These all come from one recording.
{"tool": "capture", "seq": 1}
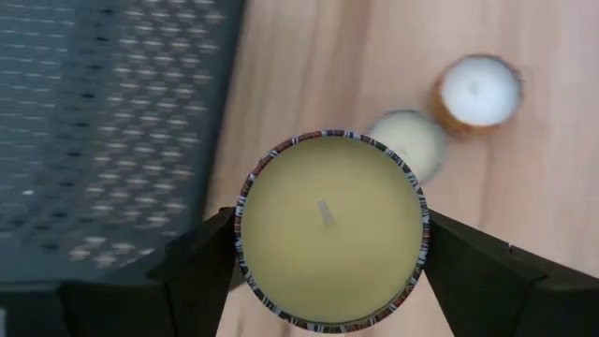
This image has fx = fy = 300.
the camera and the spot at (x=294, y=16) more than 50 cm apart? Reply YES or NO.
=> NO
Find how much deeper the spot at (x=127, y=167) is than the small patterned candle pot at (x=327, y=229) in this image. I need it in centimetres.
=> 5.7 cm
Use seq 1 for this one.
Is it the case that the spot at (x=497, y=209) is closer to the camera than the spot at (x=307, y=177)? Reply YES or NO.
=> NO
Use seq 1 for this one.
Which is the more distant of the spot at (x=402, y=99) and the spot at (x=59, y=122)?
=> the spot at (x=402, y=99)
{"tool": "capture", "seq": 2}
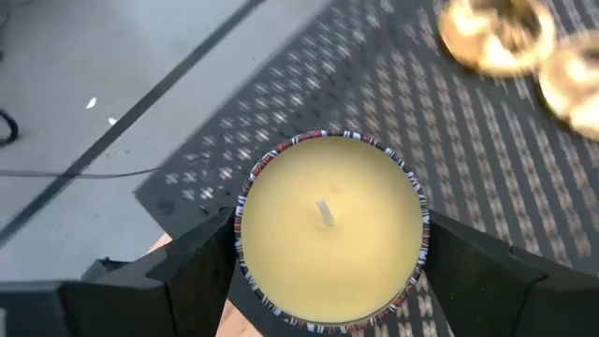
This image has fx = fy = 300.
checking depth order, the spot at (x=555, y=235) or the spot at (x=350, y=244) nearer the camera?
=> the spot at (x=350, y=244)
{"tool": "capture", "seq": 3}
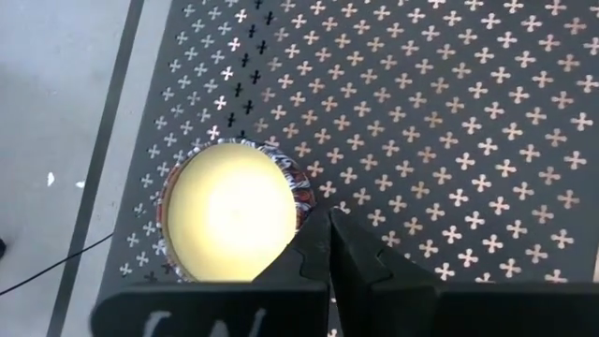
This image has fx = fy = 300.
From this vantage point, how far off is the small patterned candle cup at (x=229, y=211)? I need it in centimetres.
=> 13.4 cm
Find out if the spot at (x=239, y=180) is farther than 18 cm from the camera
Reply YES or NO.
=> NO
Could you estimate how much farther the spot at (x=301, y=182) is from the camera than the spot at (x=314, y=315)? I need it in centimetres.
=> 9.2 cm
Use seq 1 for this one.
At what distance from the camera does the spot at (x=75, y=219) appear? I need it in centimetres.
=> 15.3 cm
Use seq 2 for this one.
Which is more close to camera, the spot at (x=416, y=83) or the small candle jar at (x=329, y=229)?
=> the small candle jar at (x=329, y=229)
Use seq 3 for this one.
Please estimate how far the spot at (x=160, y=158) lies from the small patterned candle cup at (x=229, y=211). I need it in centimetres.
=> 5.6 cm
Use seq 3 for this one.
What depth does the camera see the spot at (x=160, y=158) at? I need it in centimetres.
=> 16.0 cm
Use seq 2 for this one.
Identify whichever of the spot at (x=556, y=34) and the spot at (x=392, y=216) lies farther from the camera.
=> the spot at (x=556, y=34)
